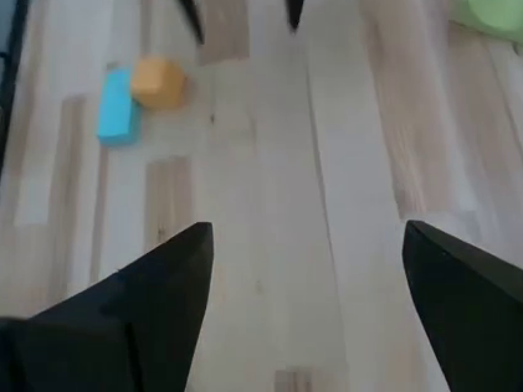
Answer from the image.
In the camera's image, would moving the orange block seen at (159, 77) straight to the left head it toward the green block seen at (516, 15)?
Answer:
no
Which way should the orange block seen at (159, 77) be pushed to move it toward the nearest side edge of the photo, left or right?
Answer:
left
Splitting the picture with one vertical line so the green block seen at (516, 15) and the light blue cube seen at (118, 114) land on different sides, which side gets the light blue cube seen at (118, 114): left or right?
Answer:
left
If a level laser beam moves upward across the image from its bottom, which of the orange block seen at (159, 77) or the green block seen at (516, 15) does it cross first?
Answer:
the orange block
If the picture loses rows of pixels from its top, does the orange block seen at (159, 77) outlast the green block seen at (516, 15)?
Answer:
yes
